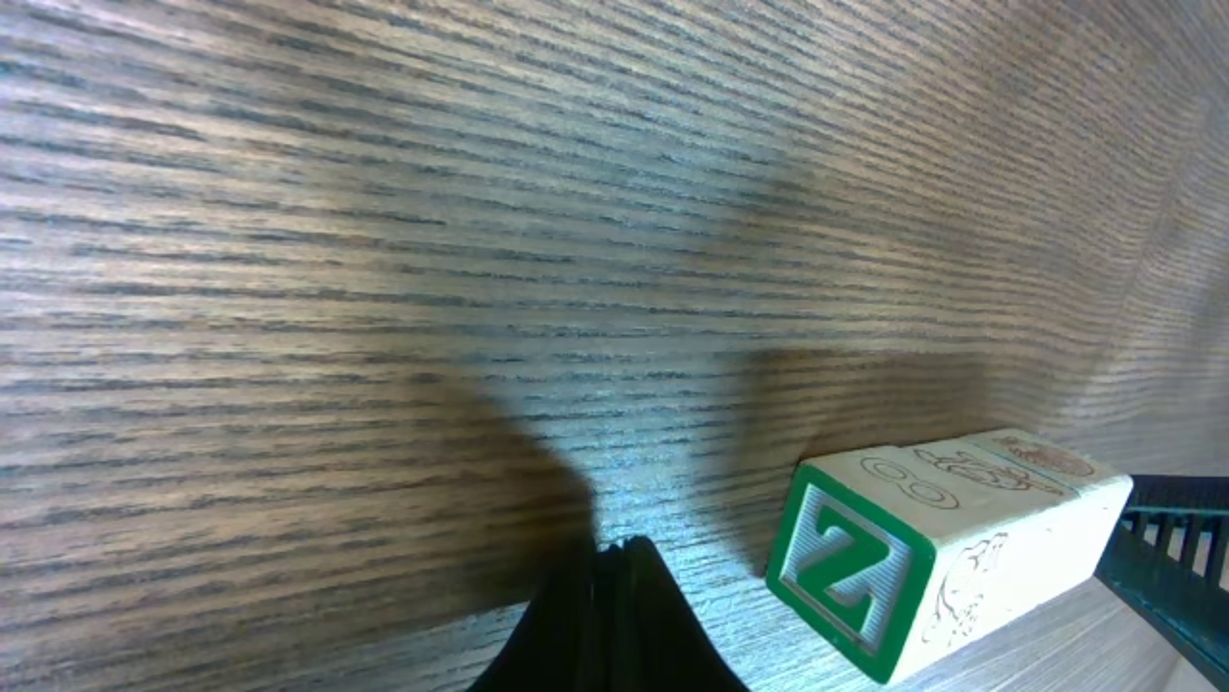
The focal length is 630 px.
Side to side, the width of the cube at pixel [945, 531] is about 42 mm.
